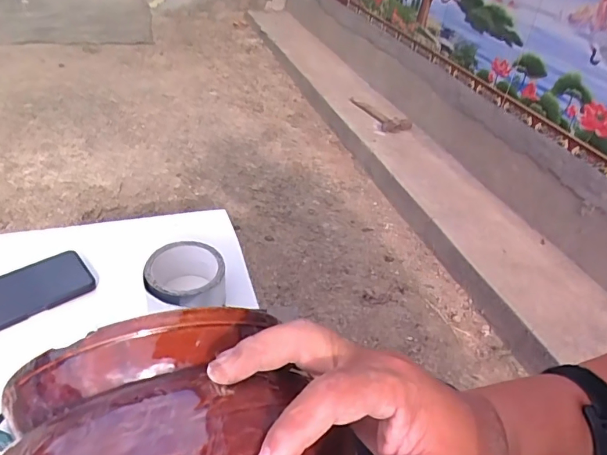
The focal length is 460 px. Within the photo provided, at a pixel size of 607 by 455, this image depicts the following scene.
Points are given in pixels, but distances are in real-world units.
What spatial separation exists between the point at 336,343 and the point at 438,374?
2.570ft

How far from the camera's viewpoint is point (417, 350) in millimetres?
980

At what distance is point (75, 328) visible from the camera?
0.51m

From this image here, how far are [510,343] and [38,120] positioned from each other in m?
1.66

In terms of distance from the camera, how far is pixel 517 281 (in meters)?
1.06

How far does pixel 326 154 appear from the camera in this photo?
1.63 metres

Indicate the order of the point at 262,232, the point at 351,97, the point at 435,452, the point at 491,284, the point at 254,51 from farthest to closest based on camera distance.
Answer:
1. the point at 254,51
2. the point at 351,97
3. the point at 262,232
4. the point at 491,284
5. the point at 435,452

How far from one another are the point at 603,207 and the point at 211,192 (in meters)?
1.01

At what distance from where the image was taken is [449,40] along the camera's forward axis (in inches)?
54.89

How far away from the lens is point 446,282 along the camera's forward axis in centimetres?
115.5

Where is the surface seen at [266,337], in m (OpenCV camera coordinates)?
(-0.019, 0.057, 0.238)

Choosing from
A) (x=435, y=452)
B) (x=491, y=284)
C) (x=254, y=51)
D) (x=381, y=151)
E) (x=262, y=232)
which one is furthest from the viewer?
(x=254, y=51)

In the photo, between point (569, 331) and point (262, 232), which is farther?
point (262, 232)

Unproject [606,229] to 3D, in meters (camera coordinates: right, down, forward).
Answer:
(0.674, 0.005, 1.027)

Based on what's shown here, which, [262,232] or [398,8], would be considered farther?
[398,8]

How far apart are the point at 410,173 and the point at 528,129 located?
0.35 m

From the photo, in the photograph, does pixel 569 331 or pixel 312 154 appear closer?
pixel 569 331

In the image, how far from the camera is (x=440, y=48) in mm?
1437

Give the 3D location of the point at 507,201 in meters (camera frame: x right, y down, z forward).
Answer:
(0.576, -0.073, 1.303)

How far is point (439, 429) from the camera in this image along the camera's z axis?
22.4cm

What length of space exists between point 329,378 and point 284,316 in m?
0.82

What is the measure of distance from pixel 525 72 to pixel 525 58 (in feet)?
0.10

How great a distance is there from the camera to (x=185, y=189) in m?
1.37
